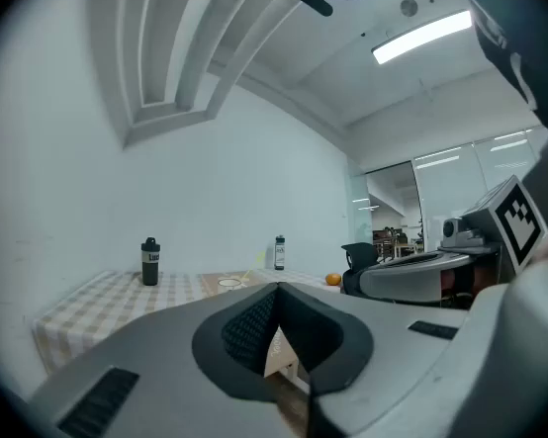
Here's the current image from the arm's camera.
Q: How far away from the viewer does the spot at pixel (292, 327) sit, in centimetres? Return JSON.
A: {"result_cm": 8.7}
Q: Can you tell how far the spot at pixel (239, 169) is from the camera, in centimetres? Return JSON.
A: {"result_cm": 109.3}
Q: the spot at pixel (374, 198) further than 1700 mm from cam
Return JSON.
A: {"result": true}
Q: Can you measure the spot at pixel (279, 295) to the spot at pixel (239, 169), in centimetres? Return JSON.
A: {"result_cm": 111.2}
